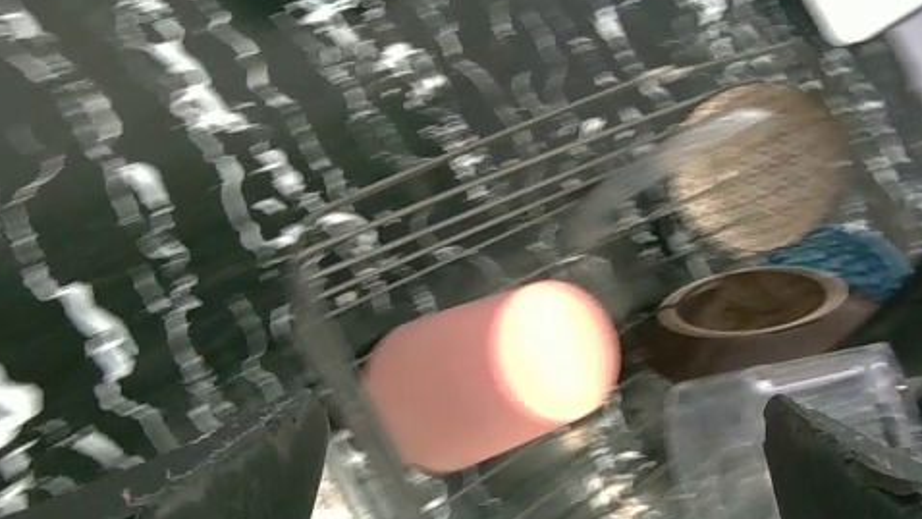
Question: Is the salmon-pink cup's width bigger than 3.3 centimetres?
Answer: Yes

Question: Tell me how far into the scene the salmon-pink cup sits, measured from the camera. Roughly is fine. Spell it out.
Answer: Thirty-one centimetres

